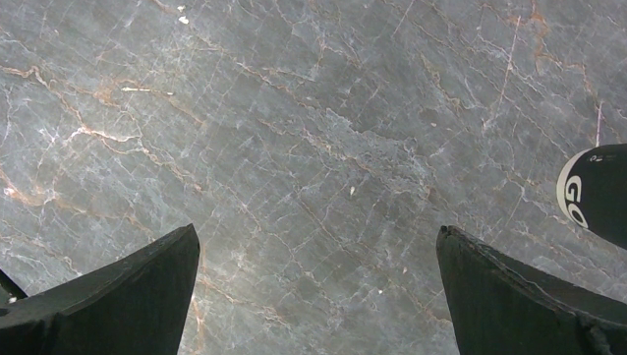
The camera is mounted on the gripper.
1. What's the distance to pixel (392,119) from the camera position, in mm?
About 302 millimetres
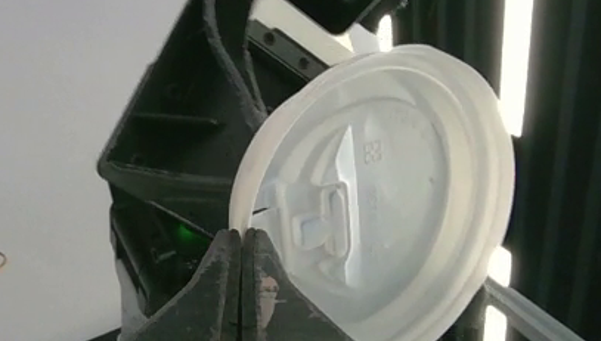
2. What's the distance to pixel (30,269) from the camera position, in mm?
About 810 millimetres
